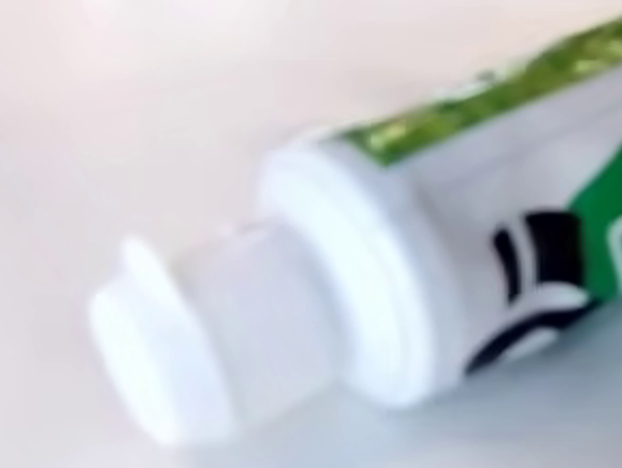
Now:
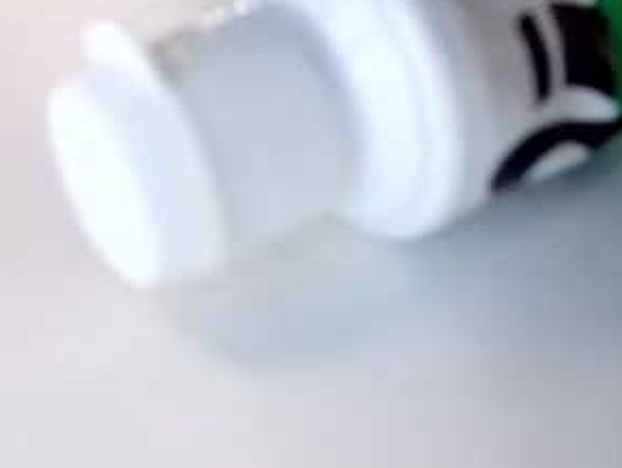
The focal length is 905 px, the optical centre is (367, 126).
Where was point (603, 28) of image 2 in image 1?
[576, 228]
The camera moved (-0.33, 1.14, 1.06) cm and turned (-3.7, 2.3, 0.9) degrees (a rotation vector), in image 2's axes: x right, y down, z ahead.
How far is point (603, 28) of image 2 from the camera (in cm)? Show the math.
In image 1: (576, 228)
Lens distortion: too large to triangulate
Depth by eye ~ 6.9 cm
